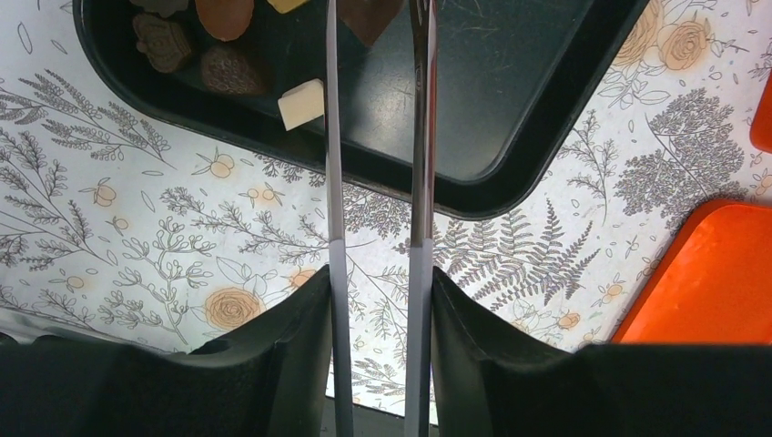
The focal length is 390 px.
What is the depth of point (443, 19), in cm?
20.4
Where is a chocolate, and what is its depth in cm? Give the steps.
Position in the image: (165, 45)
Edge pixels: (145, 54), (179, 24)
Apparent span = √((179 − 145)² + (54 − 24)²) = 45 px
Physical span ≈ 2.1 cm
Depth = focal length × physical span / apparent span = 390 × 2.1 / 45 = 18.2 cm
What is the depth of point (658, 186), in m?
0.275
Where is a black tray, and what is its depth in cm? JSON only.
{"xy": [526, 49], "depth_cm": 21.7}
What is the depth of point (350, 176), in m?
0.213
